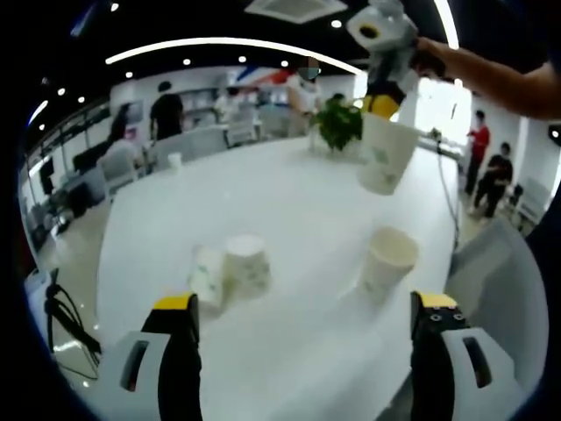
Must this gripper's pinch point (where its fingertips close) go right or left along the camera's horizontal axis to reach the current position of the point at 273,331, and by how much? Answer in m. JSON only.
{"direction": "left", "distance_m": 0.032}

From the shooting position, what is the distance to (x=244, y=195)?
536 millimetres

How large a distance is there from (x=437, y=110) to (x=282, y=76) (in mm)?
4792

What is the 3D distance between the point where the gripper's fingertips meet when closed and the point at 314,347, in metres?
0.133

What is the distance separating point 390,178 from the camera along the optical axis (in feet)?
0.606

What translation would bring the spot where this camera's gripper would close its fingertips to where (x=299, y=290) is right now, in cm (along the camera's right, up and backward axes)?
(0.2, -6.4, -14.5)

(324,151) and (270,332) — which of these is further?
(324,151)

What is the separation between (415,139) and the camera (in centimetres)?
15.5

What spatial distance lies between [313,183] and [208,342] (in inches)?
21.16

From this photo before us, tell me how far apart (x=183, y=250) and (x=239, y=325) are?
0.688ft

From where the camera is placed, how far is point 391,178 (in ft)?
0.606

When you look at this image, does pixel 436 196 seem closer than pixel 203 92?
Yes

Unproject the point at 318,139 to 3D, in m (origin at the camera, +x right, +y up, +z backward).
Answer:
(0.107, 0.436, -1.002)

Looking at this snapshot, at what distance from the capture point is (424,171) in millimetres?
852

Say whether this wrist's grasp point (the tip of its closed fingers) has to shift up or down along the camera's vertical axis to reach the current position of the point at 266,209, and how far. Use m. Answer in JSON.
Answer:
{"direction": "up", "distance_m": 0.067}

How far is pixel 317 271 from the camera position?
0.992ft

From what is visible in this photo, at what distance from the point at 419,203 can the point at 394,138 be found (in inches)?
18.55

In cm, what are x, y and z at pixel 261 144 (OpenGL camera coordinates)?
(-26.4, 49.4, -121.5)

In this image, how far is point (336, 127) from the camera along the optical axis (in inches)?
30.67

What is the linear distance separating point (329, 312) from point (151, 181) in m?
0.917

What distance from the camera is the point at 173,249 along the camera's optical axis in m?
0.326

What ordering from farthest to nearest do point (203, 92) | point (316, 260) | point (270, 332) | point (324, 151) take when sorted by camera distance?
point (203, 92) > point (324, 151) > point (316, 260) > point (270, 332)

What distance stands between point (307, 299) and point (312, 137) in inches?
34.33

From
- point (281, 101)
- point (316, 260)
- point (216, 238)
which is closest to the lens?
point (316, 260)

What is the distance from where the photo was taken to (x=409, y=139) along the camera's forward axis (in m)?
0.154

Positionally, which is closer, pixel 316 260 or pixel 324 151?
pixel 316 260

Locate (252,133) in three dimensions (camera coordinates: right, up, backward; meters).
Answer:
(-0.765, 1.334, -2.785)
